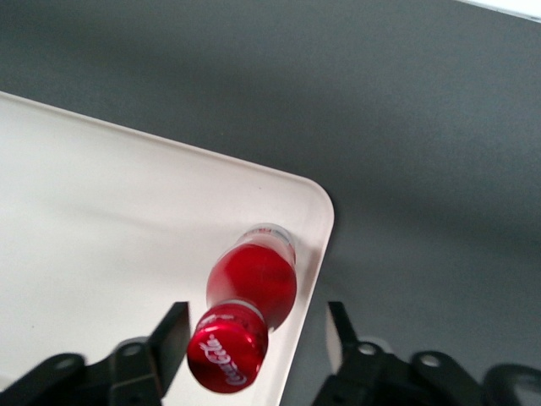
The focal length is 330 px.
**Please state the horizontal and vertical adjustment that aligns the gripper's axis with the coke bottle located at (252, 293).**
2 millimeters to the left and 5 millimeters up, roughly.

**Estimate depth: the coke bottle located at (252, 293).**
Estimated at 169 millimeters.

